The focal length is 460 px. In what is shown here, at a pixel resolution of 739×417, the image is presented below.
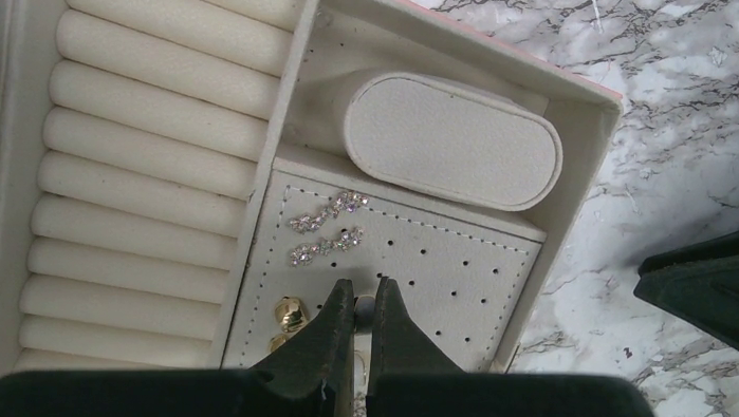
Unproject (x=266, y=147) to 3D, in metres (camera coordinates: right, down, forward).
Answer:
(-0.030, -0.018, 0.136)

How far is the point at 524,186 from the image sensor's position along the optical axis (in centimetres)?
14.5

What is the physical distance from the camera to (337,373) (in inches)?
3.04

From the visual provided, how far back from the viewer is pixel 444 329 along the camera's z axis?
0.541ft

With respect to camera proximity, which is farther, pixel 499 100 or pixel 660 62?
pixel 660 62

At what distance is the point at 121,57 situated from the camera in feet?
0.435

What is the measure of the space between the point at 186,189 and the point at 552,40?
7.06 inches

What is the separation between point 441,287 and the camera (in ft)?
0.526

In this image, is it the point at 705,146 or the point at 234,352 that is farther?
the point at 705,146

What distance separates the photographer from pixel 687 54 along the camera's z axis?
23.3 cm

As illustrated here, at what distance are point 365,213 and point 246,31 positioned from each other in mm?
64

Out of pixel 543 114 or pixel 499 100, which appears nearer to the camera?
pixel 499 100

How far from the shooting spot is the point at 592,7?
0.715 feet

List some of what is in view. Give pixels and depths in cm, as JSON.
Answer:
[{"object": "small round silvery stud", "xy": [367, 309], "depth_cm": 11.3}, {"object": "oval cushion", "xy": [451, 139], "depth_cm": 13.7}]

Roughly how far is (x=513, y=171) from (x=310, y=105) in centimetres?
7.6

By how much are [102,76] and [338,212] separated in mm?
78

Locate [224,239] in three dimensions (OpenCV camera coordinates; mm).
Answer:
(-47, 10, 152)

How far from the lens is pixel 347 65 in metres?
0.167
